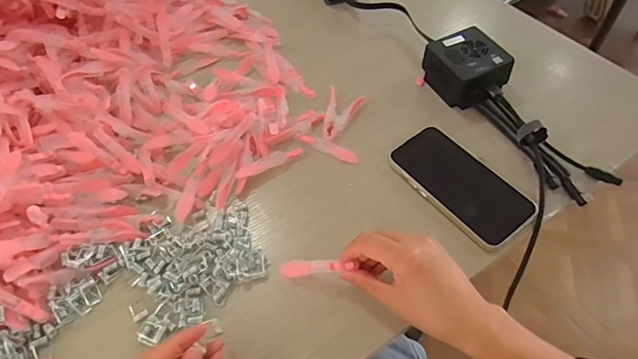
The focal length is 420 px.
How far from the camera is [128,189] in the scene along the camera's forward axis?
1.462 ft

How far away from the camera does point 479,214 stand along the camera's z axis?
1.315 ft

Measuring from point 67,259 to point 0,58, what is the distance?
26.3 cm

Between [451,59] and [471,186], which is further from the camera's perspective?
[451,59]

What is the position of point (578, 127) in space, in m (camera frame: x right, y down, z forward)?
(0.369, -0.074, 0.595)

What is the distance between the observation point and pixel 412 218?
16.26 inches

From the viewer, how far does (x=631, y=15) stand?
1474 millimetres

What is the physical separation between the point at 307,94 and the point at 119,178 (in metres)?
0.242

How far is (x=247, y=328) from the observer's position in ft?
1.217

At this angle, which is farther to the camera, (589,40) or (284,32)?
(589,40)

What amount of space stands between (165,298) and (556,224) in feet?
3.833

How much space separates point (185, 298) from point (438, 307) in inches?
8.78

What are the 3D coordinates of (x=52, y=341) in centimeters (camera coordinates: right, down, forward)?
(-23.9, 14.5, 37.4)

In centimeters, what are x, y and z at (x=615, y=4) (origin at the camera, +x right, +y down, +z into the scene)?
(104.3, -61.7, 146.9)

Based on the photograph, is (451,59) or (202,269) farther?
(451,59)

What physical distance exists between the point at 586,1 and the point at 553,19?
0.408 ft

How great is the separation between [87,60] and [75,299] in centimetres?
33.1

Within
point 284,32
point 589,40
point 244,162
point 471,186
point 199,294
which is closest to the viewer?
point 199,294

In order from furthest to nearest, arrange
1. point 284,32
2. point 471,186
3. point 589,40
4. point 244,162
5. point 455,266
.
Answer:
point 589,40 → point 284,32 → point 244,162 → point 471,186 → point 455,266

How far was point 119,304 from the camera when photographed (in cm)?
39.0

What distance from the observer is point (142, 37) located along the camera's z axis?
0.569 m

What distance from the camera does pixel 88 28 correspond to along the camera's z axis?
575 millimetres

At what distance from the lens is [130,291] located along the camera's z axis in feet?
1.299
